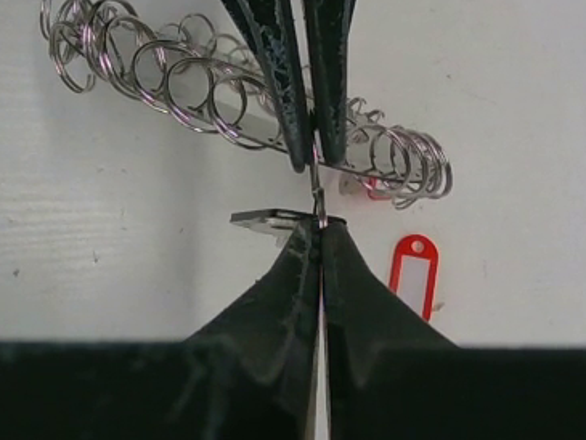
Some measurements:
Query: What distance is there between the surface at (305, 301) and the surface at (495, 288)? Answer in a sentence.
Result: The direct distance between the surface at (305, 301) and the surface at (495, 288) works out to 0.262 meters.
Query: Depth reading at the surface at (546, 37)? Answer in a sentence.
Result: Seen from the camera, the surface at (546, 37) lies at a depth of 0.374 meters.
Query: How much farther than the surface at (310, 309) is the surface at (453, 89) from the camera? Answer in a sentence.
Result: The depth gap between the surface at (310, 309) and the farther surface at (453, 89) is 0.242 meters.
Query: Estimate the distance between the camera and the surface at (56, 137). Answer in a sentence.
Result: The depth of the surface at (56, 137) is 0.257 meters.
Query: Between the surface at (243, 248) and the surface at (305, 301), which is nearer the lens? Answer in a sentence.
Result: From the camera's viewpoint, the closer of the surface at (305, 301) and the surface at (243, 248) is the surface at (305, 301).
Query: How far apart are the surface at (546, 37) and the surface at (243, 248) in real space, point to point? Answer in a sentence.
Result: The vector from the surface at (546, 37) to the surface at (243, 248) has a length of 0.238 meters.
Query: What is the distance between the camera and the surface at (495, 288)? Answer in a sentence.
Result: From the viewpoint of this photo, the surface at (495, 288) is 0.337 meters away.
